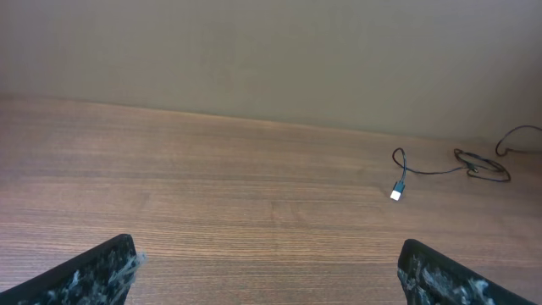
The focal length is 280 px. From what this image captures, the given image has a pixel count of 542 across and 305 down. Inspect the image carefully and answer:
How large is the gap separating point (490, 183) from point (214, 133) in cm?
56.6

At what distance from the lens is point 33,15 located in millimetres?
490

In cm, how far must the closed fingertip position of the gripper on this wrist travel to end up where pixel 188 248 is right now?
23.4

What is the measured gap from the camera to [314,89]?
2.037ft

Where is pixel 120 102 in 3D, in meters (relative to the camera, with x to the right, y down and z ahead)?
(-0.326, -0.109, 0.589)

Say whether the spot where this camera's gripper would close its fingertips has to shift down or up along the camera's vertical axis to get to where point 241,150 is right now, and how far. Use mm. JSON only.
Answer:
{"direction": "up", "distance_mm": 39}

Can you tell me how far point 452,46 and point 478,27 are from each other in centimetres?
5.9

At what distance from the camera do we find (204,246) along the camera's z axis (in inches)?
12.05

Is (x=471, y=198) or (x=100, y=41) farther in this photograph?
(x=100, y=41)

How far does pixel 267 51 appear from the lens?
1.862ft

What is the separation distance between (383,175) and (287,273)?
29.9cm

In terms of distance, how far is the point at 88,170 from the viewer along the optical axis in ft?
1.261

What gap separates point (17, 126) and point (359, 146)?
0.631m

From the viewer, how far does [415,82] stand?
0.638 metres

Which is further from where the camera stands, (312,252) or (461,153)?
(461,153)

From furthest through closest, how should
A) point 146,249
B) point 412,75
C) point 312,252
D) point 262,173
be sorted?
point 412,75, point 262,173, point 312,252, point 146,249

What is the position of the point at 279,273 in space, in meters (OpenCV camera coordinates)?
(0.009, 0.127, 0.292)

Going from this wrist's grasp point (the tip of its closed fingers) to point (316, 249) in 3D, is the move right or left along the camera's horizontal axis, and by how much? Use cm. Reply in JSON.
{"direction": "right", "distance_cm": 5.4}

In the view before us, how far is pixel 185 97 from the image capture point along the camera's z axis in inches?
23.55

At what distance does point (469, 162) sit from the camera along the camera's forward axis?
625 millimetres

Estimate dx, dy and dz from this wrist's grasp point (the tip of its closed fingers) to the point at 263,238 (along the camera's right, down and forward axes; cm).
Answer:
(-0.9, 6.8, 23.5)

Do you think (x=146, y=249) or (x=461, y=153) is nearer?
(x=146, y=249)

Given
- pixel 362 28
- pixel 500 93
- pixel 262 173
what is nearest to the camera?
pixel 262 173

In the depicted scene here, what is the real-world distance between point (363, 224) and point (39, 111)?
60.1 centimetres

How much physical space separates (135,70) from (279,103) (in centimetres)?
31.2

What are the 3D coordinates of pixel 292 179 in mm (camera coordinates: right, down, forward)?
(34, 42, 449)

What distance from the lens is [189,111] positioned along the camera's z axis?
0.612 metres
